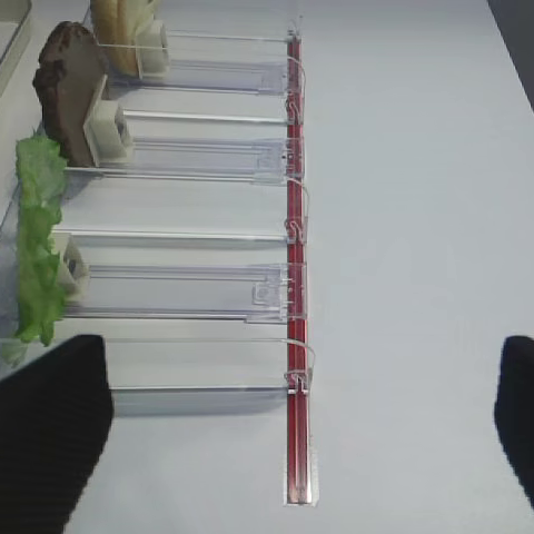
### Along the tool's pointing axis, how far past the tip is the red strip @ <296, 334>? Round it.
17 centimetres.

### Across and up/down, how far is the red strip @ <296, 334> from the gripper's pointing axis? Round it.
1 centimetre left, then 10 centimetres down.

